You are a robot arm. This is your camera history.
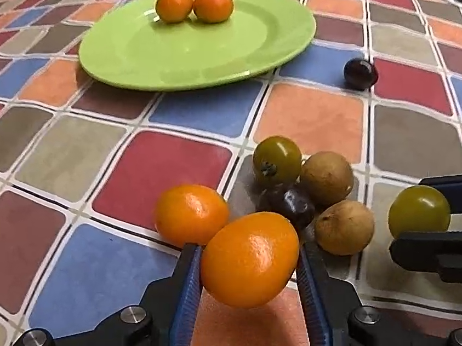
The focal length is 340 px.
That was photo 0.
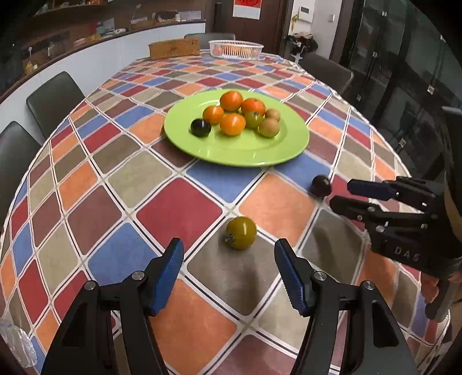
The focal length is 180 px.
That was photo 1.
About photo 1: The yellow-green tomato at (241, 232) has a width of 2.5 centimeters.
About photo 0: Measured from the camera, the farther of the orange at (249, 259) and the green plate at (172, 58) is the green plate.
